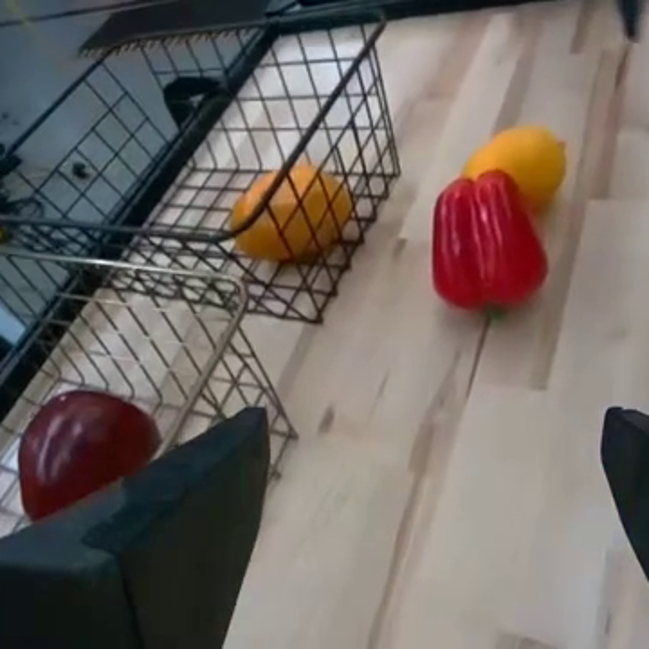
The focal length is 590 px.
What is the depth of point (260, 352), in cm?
41.8
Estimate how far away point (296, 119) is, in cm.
57.8
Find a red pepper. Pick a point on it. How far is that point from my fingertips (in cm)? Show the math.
Where the fingertips would meet: pixel (439, 431), depth: about 11.0 cm
Red pepper: pixel (491, 264), depth: about 33.4 cm
Ahead = object depth - fingertip depth = 33.4 - 11.0 = 22.4 cm
Right of the fingertips: about 5.0 cm
Down from the fingertips: about -5.6 cm
Total distance = sqrt(ahead^2 + right^2 + down^2) = sqrt(22.4^2 + 5.0^2 + (-5.6)^2) = 23.6 cm
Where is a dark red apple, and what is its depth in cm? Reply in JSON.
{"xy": [89, 442], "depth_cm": 33.3}
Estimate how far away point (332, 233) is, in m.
0.439
